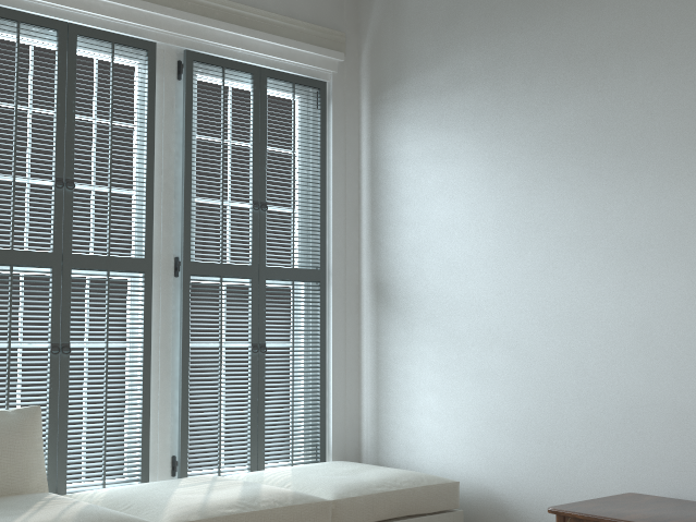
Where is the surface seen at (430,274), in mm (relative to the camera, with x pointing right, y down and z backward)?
(393, 62, -4667)

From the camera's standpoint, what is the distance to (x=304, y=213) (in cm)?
486

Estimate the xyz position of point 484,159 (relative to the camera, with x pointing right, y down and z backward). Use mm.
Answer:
(618, -463, -4469)

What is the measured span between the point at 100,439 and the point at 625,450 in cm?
210

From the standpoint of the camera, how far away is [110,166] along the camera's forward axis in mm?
4029

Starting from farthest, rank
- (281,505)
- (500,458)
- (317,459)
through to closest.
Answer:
(317,459), (500,458), (281,505)

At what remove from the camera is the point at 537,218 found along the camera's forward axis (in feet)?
13.9

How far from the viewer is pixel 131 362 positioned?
4.04 meters

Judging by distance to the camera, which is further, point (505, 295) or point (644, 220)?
point (505, 295)

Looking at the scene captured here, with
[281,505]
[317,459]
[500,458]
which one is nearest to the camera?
[281,505]

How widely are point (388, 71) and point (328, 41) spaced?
0.35 meters

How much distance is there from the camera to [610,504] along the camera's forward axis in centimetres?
348

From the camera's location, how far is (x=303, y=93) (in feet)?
16.1

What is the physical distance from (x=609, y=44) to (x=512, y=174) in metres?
0.68

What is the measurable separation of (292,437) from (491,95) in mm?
1855

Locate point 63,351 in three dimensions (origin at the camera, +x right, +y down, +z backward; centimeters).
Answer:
(-115, 37, -383)

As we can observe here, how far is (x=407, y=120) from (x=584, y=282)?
1.29 meters

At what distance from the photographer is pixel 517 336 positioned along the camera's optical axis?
428 cm

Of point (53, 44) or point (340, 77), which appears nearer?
point (53, 44)

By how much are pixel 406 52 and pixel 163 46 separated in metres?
1.25

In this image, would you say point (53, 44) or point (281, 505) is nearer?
point (281, 505)

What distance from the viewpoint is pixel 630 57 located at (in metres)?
3.97

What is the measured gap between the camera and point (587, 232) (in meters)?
4.06
